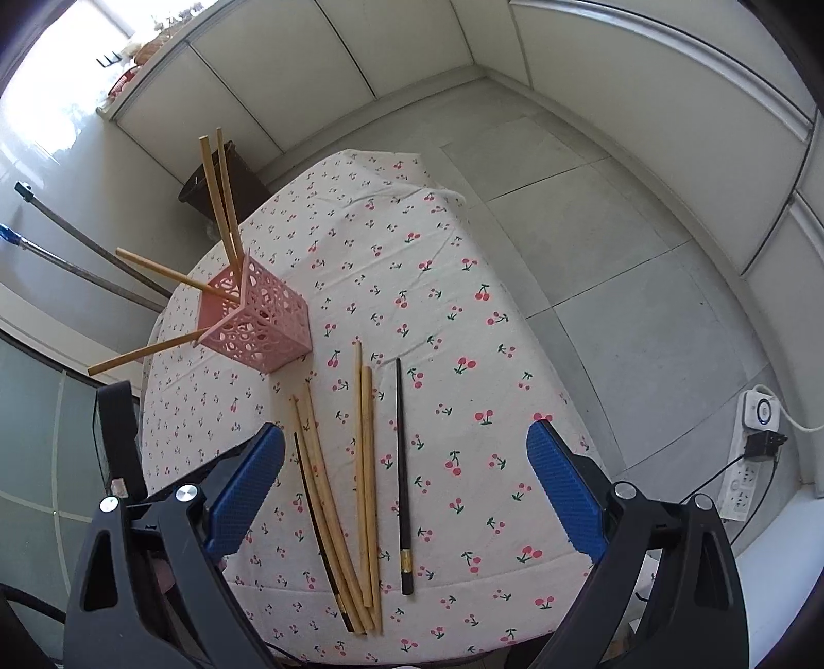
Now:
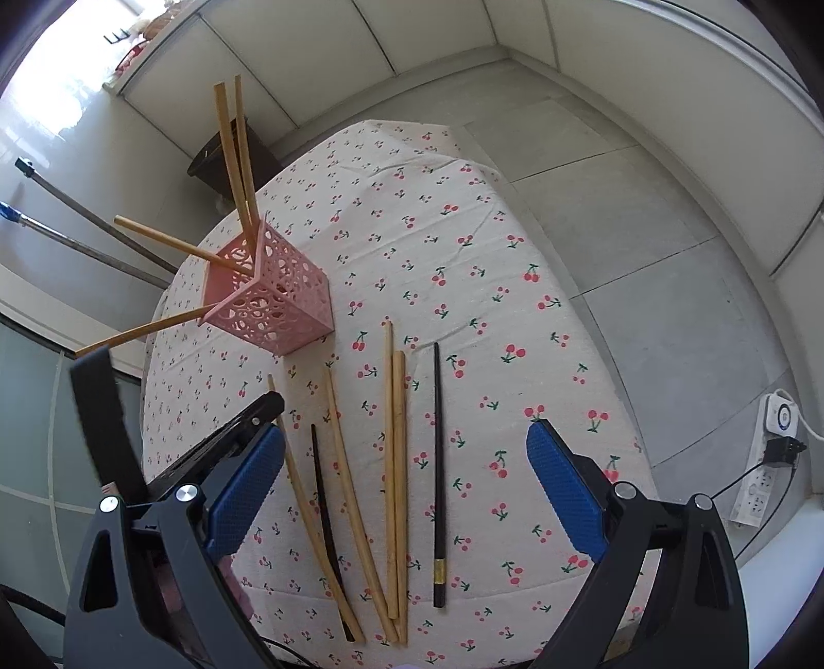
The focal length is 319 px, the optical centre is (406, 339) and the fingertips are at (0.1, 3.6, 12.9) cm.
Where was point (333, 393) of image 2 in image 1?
[311, 405]
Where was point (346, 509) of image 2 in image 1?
[324, 507]
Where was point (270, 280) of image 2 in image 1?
[254, 307]
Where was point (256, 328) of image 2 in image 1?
[244, 348]
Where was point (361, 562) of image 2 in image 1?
[337, 554]
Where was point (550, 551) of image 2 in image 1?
[506, 542]
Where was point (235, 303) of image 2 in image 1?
[224, 327]
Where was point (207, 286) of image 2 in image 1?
[200, 312]
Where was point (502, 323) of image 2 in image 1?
[456, 339]
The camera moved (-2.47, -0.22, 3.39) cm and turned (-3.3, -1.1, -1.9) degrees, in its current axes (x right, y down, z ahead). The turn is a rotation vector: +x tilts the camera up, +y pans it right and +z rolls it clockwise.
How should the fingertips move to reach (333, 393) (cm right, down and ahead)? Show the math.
Same point in image 1: (311, 405)
Lens distortion: too large to triangulate
Estimated depth ≈ 26.2 cm
Right of the camera ≈ -6.2 cm
Down from the camera ≈ 4.6 cm
From the fingertips = (right, down, depth) - fingertips = (-6.2, 4.6, 26.2) - (0.1, 3.6, 12.9) = (-6.3, 1.0, 13.3) cm
Between the fingers? no
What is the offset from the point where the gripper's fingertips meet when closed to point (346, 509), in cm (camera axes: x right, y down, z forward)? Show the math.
Same point in image 1: (324, 507)
Lens distortion: too large to triangulate
Estimated depth ≈ 22.2 cm
Right of the camera ≈ -4.7 cm
Down from the camera ≈ 13.3 cm
From the fingertips = (right, down, depth) - fingertips = (-4.7, 13.3, 22.2) - (0.1, 3.6, 12.9) = (-4.8, 9.7, 9.3) cm
Between the fingers? no
